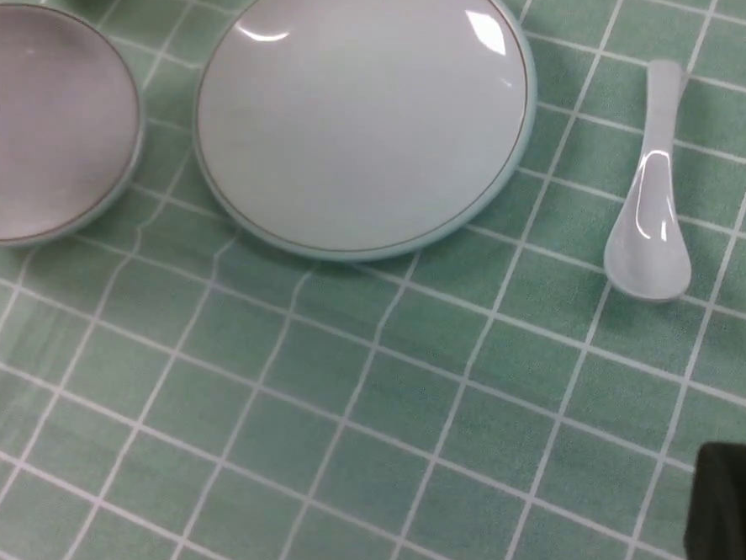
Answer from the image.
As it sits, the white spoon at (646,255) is 0.6 inches tall.
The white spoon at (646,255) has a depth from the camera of 14.3 inches.
